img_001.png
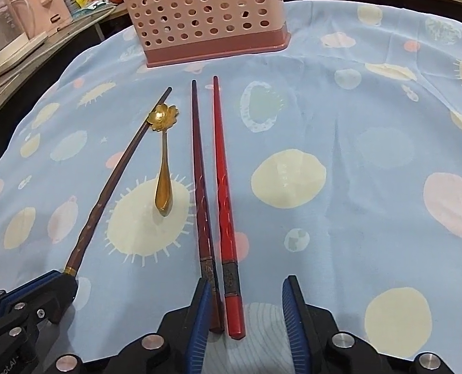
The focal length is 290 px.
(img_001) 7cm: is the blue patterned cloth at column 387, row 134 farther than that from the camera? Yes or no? yes
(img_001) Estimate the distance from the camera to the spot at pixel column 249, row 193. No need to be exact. 18cm
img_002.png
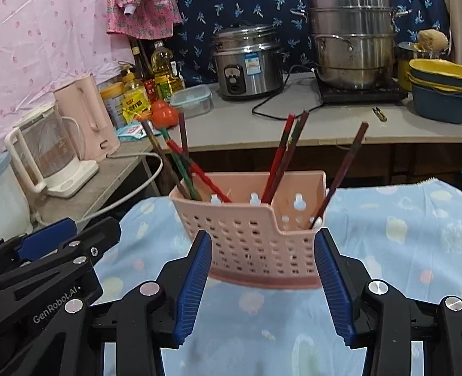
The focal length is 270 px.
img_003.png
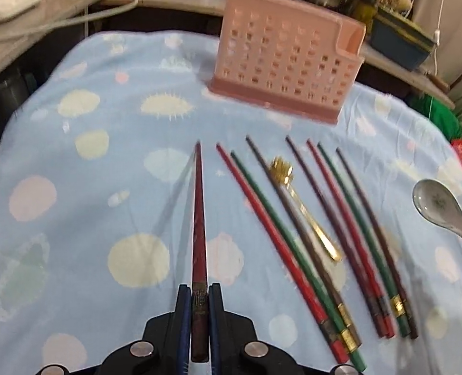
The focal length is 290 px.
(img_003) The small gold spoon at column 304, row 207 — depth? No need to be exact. 28cm
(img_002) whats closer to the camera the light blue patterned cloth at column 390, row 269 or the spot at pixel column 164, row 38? the light blue patterned cloth at column 390, row 269
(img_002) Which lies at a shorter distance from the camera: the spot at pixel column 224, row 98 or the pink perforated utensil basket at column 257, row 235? the pink perforated utensil basket at column 257, row 235
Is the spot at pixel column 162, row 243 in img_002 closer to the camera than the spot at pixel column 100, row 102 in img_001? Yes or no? no
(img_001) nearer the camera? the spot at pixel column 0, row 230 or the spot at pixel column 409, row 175 the spot at pixel column 409, row 175
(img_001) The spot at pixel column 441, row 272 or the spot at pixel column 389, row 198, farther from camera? the spot at pixel column 389, row 198
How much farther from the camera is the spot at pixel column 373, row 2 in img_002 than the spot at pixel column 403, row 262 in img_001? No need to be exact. 40cm
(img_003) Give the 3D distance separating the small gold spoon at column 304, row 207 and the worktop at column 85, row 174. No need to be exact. 21cm
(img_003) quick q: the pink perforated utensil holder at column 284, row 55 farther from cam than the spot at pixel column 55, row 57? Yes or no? no
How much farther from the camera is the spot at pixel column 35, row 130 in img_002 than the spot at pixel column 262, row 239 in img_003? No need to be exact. 27cm
